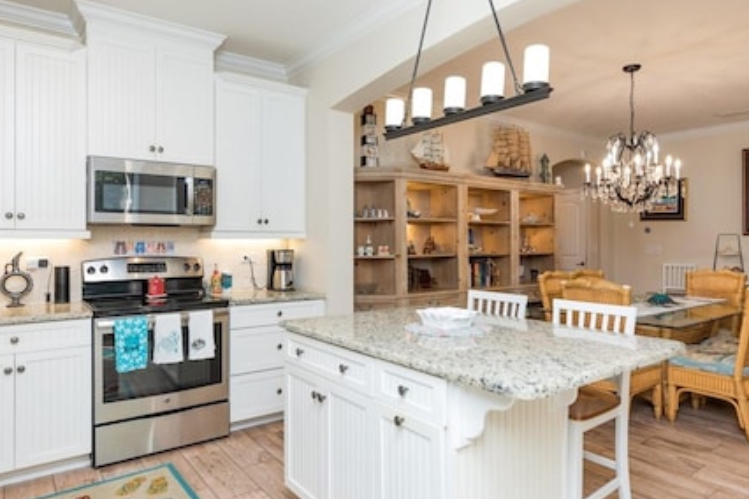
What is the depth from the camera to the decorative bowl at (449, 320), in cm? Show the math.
Opposite edges: (417, 316), (475, 316)
Actual size across the view ≈ 23.8 cm
Size in pixels = 475 - 417 = 58 px
Focal length ≈ 500 px
Depth = focal length × actual size / size in pixels = 500 × 23.8 / 58 = 205.2 cm
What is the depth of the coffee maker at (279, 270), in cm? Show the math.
Opposite edges: (281, 248), (280, 291)
Actual size across the view ≈ 33.5 cm
Size in pixels = √((281 - 280)² + (291 - 248)²) = 43 px
Depth = focal length × actual size / size in pixels = 500 × 33.5 / 43 = 389.5 cm
